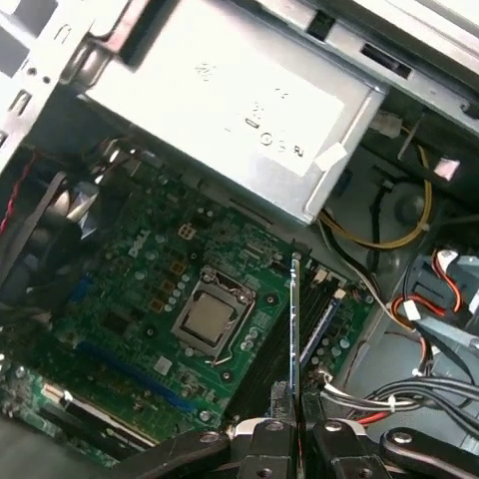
What's the processor socket at pixel (220, 303)'s width? about 4.9 centimeters
Please report the distance between the lens and the processor socket at pixel (220, 303). about 33.3 centimeters
Give me the range from the camera to the motherboard at pixel (167, 344). about 33.7 centimeters
